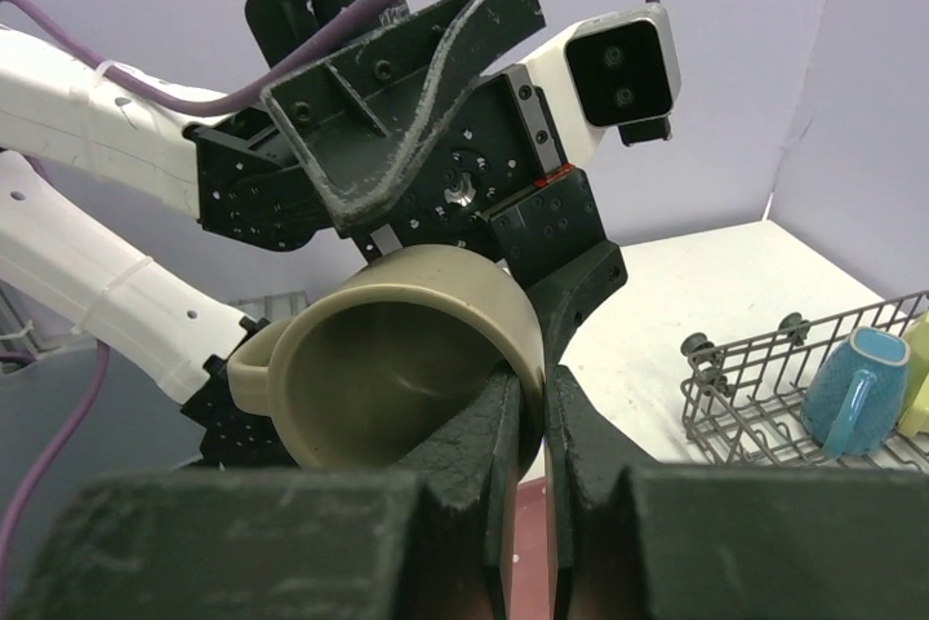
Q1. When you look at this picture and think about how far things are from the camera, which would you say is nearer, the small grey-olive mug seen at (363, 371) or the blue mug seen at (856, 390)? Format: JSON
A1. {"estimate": "small grey-olive mug"}

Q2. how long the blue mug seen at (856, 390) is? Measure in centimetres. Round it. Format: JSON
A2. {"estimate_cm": 13}

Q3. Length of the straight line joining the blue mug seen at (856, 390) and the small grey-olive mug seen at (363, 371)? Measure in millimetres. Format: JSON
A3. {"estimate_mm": 469}

